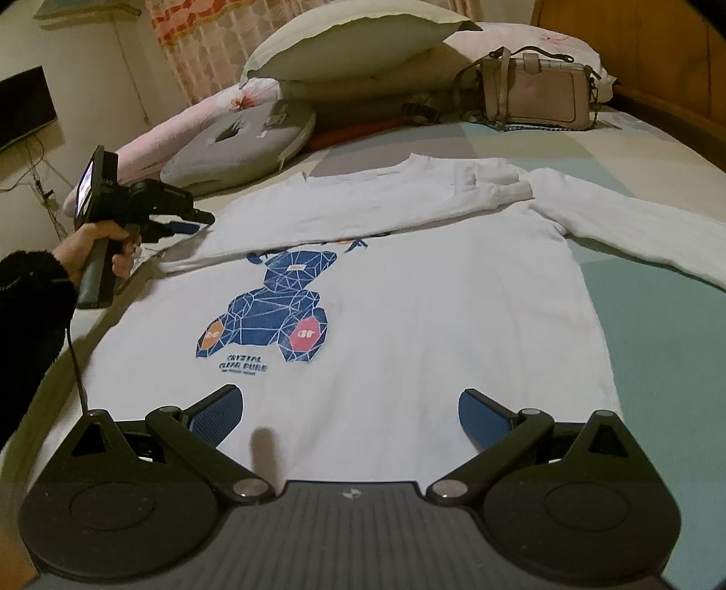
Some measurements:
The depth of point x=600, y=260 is 0.196 m.
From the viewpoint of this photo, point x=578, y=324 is 0.160 m away.
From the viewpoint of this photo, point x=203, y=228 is 0.417 m away.
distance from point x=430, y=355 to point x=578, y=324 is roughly 0.089 m
